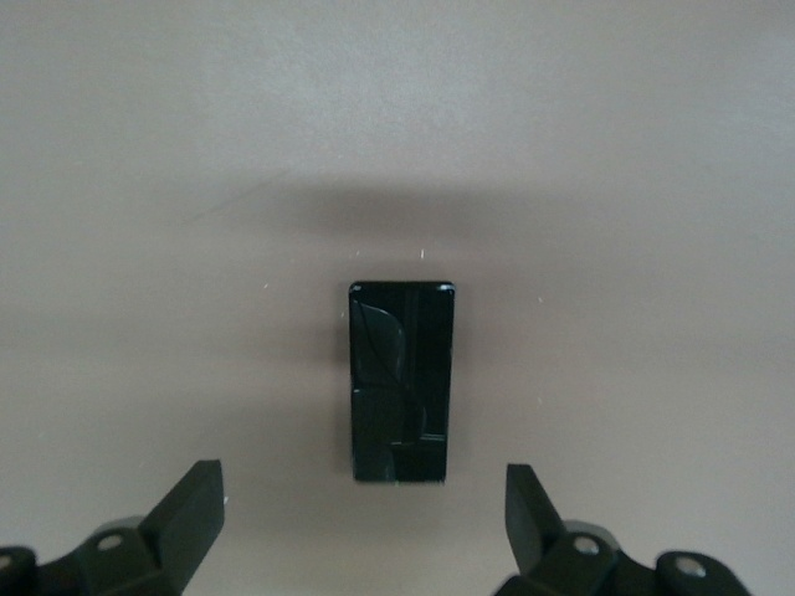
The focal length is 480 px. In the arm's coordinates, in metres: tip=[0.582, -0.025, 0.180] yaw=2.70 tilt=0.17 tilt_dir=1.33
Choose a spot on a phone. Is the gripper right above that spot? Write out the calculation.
Phone: pixel (401, 319)
Going straight down, the gripper lands at: (372, 316)
Offset right in the picture: about 0.020 m
Offset up in the picture: about -0.002 m
Picture right, in the arm's axes = (cos(yaw), sin(yaw)) = (cos(2.70), sin(2.70)) = (-0.904, 0.427)
Picture up, in the arm's axes = (-sin(yaw), cos(yaw)) = (-0.427, -0.904)
Move = offset right * picture right + offset up * picture up = 0.020 * (-0.904, 0.427) + (-0.002) * (-0.427, -0.904) = (-0.017, 0.010) m
Goal = tip + move = (0.582, -0.025) + (-0.017, 0.010) = (0.565, -0.015) m
Length of the move = sqrt((-0.017)^2 + 0.010^2) = 0.01972 m
Lined up (within 0.02 m)? 0.01972 < 0.02, so yes
